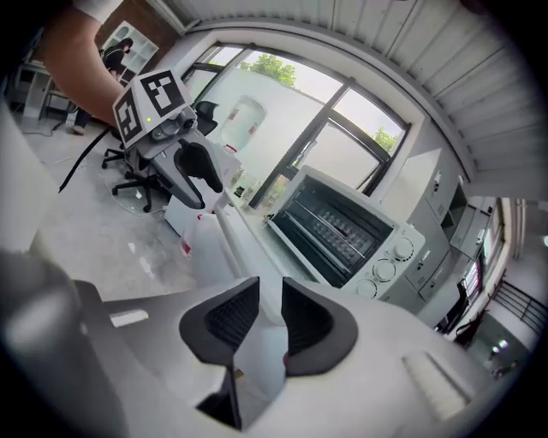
How far is pixel (315, 129) from pixel (358, 156)? [centimetres] Digits only. Answer: 57.5
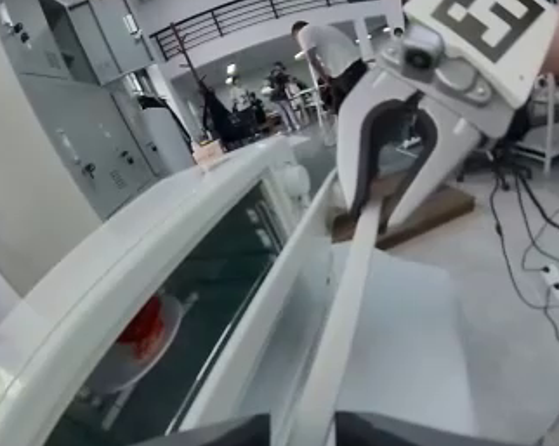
How far is pixel (459, 150) from pixel (382, 273)? [centimetres] Digits only. Answer: 31.4
